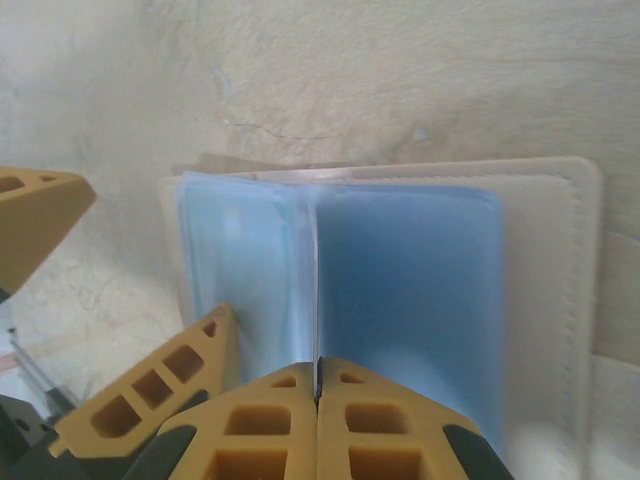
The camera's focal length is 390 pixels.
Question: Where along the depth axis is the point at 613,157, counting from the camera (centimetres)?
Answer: The point at 613,157 sits about 7.4 centimetres away.

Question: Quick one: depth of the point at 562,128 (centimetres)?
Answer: The camera is 7.8 centimetres from the point at 562,128.

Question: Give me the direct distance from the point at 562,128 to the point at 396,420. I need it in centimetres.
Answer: ~6.6 centimetres

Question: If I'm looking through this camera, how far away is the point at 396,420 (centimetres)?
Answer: 7.2 centimetres.

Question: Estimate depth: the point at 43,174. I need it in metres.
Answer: I'd say 0.173 metres.

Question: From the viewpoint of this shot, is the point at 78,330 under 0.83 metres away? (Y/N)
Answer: Y

